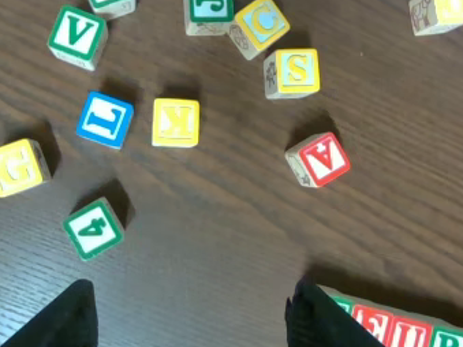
1. the depth at the pale-yellow-topped wooden cube at (260, 26)?
30.3 cm.
2. What's the pale-yellow-topped wooden cube at (260, 26)'s width?
3.8 cm.
